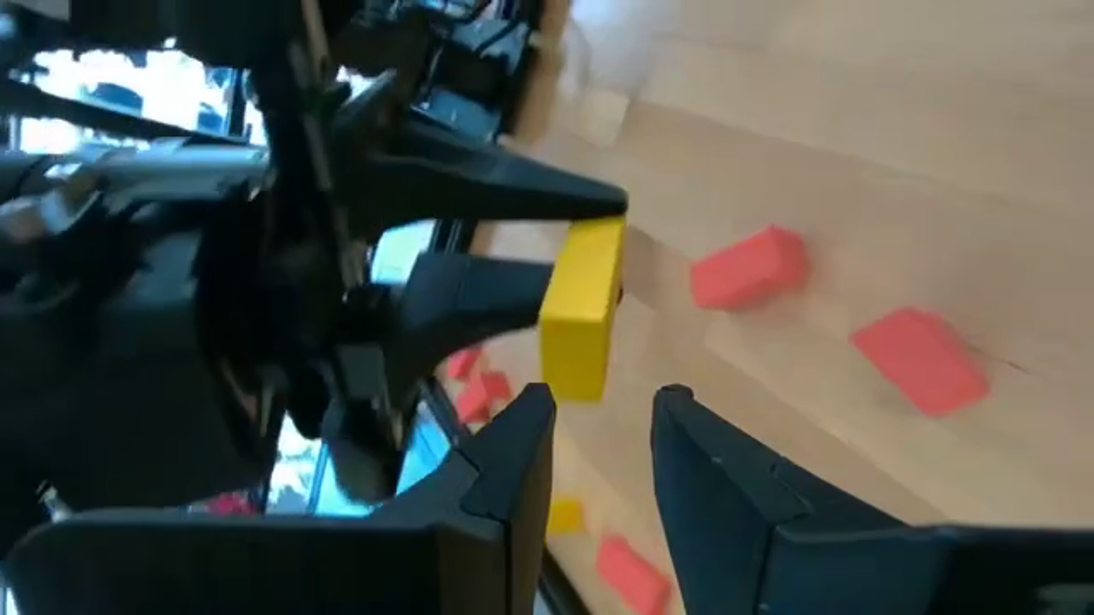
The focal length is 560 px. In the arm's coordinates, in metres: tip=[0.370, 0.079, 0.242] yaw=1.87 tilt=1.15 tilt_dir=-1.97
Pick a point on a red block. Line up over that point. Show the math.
Red block: pixel (910, 342)
Going straight down, the gripper lands at: (1079, 438)
Gap right in the picture ≈ -0.040 m
Gap up in the picture ≈ 0.044 m
Picture right, in the arm's axes = (cos(yaw), sin(yaw)) = (cos(1.87), sin(1.87)) = (-0.295, 0.956)
Picture up, in the arm's axes = (-sin(yaw), cos(yaw)) = (-0.956, -0.295)
Move = gap right × picture right + gap up × picture up = -0.040 × (-0.295, 0.956) + 0.044 × (-0.956, -0.295) = (-0.030, -0.051) m
Target = tip + move = (0.370, 0.079) + (-0.030, -0.051) = (0.340, 0.028) m
Length of the move = √((-0.030)² + (-0.051)²) = 0.059 m
Lined up before moving (within 0.02 m)? 0.059 ≥ 0.02, so no
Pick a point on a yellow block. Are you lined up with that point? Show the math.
Yellow block: pixel (583, 291)
Going straight down, the gripper lands at: (1079, 438)
Gap right in the picture ≈ -0.020 m
Gap up in the picture ≈ 0.032 m
Picture right, in the arm's axes = (cos(yaw), sin(yaw)) = (cos(1.87), sin(1.87)) = (-0.295, 0.956)
Picture up, in the arm's axes = (-sin(yaw), cos(yaw)) = (-0.956, -0.295)
Move = gap right × picture right + gap up × picture up = -0.020 × (-0.295, 0.956) + 0.032 × (-0.956, -0.295) = (-0.025, -0.029) m
Target = tip + move = (0.370, 0.079) + (-0.025, -0.029) = (0.345, 0.050) m
Length of the move = √((-0.025)² + (-0.029)²) = 0.038 m
Lined up (within 0.02 m)? 0.038 ≥ 0.02, so no
